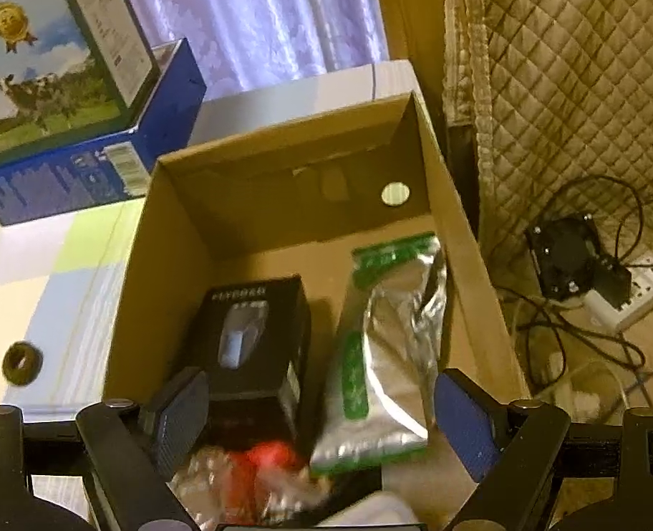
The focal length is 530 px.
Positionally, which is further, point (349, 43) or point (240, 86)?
point (240, 86)

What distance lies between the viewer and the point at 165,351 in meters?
0.351

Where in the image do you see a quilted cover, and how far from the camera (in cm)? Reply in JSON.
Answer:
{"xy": [596, 56], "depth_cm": 58.2}

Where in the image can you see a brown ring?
(23,363)

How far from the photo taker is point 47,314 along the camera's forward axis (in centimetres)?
51.3

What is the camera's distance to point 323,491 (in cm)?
31.4

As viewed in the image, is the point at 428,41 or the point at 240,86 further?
the point at 240,86

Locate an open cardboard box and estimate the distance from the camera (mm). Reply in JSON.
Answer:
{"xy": [141, 299], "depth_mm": 340}

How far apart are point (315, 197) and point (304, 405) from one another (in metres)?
0.173

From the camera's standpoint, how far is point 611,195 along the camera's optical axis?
71.9 cm

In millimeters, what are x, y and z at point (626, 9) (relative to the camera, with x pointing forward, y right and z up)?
(536, 375, 314)

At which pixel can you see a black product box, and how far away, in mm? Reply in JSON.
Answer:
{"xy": [250, 347], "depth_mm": 348}

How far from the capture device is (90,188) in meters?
0.587

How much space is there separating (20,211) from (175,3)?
1.046 meters

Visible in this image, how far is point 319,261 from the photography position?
472 millimetres

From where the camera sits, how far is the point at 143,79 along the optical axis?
56.7 centimetres

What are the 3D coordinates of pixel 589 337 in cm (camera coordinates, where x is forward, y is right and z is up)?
(68.6, 36.9, -10.2)

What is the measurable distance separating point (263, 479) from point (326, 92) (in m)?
0.490

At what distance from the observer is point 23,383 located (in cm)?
45.6

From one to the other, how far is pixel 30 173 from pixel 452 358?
0.517 m

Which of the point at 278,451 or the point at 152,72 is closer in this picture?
the point at 278,451
